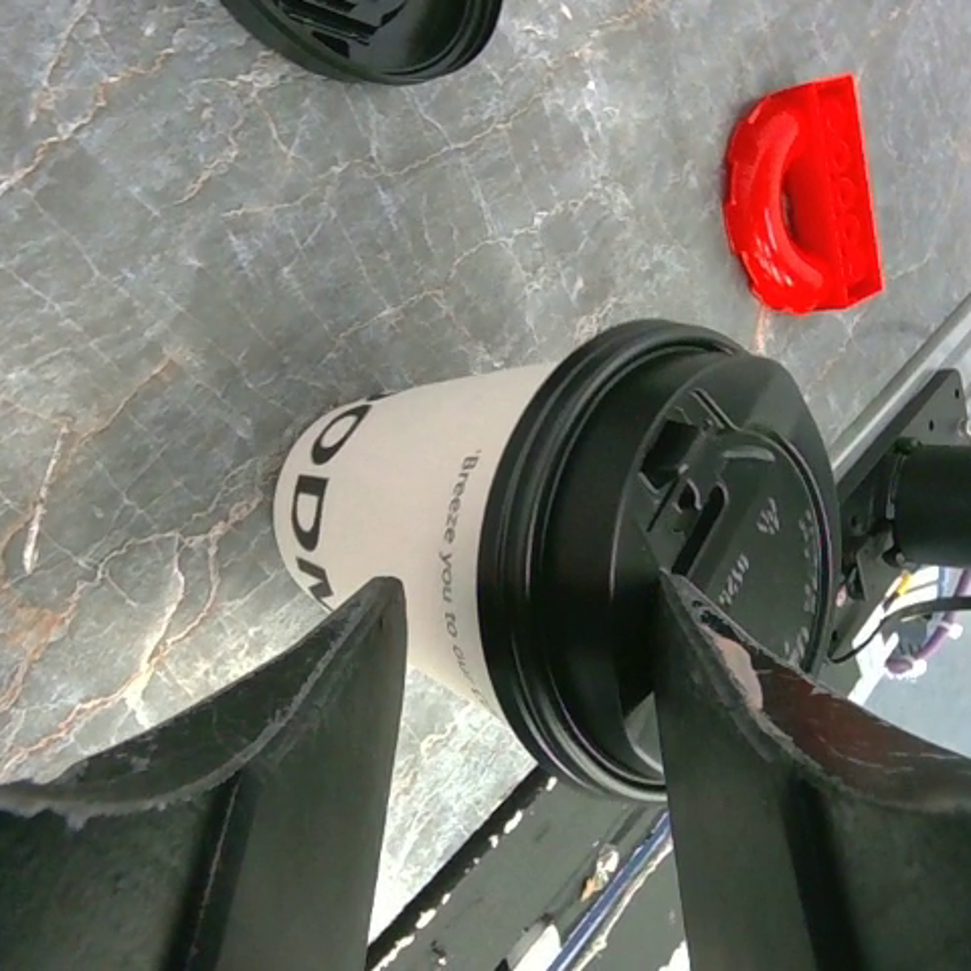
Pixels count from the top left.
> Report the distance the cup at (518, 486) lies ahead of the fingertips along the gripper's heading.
0.009 m
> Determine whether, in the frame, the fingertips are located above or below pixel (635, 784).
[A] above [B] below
[A] above
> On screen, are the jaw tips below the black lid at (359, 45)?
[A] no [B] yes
[B] yes
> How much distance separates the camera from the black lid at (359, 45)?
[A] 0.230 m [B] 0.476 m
[A] 0.230 m
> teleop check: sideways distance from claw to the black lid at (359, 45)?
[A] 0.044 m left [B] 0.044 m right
[A] 0.044 m left
